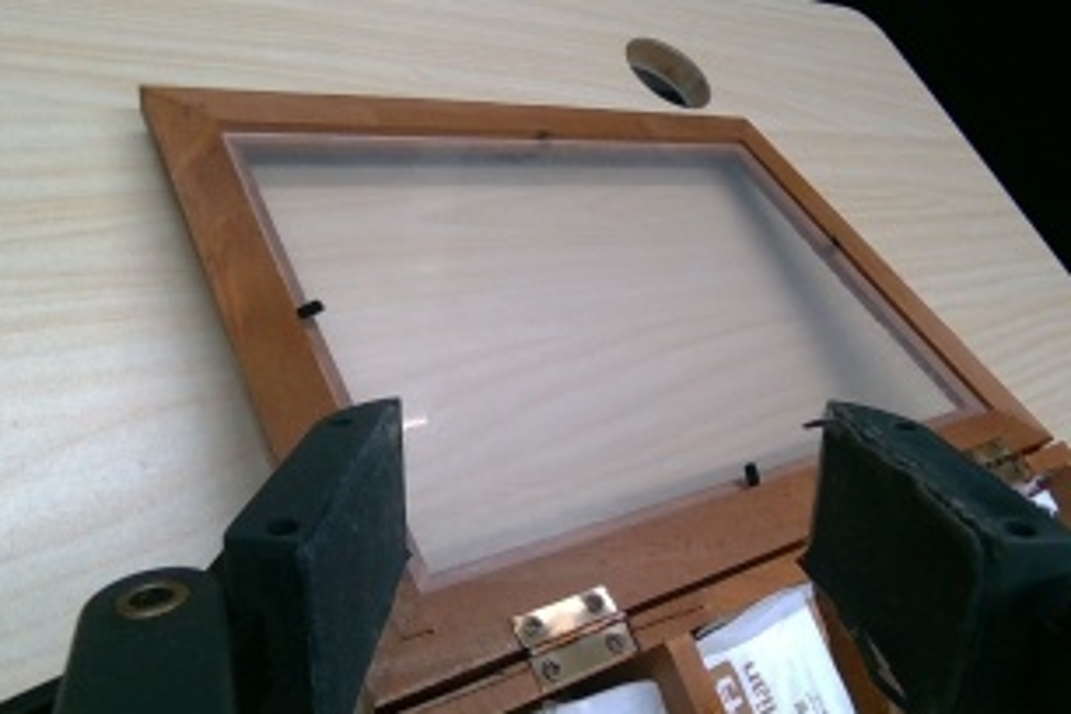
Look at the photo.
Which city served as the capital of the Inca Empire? Cusco served as the capital of the Inca Empire.
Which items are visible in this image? The items in view are two dark gripper fingers, a wooden box with a framed clear lid, metal hinges, white printed packets and a pale table with a round hole.
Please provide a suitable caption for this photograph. A robotic gripper is positioned over an open wooden box with a transparent lid on a light wood-grain table.
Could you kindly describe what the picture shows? The picture shows a wooden box lying open on a pale wood-grain surface, with its clear-paneled lid folded back and two dark gripper fingers in the foreground.
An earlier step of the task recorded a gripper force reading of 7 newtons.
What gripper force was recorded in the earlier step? 7 newtons
